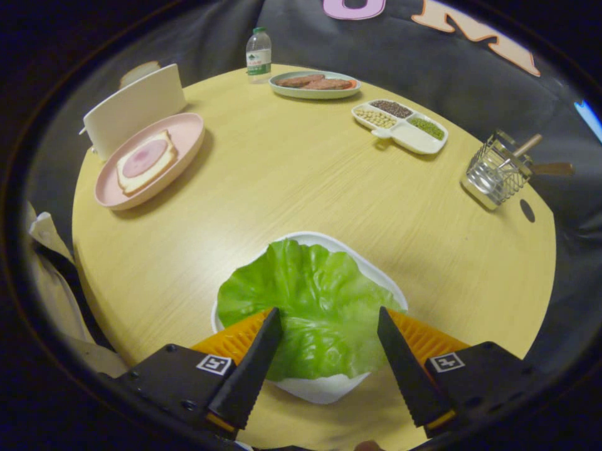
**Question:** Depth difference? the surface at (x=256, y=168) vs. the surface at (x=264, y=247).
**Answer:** 50 mm

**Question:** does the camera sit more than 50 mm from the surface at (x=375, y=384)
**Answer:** yes

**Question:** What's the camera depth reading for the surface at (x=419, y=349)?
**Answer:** 73 mm

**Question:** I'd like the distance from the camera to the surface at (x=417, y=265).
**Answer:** 181 mm

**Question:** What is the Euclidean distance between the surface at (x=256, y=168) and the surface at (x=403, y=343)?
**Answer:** 247 mm

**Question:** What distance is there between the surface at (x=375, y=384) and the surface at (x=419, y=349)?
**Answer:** 99 mm

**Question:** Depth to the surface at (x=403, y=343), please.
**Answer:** 82 mm

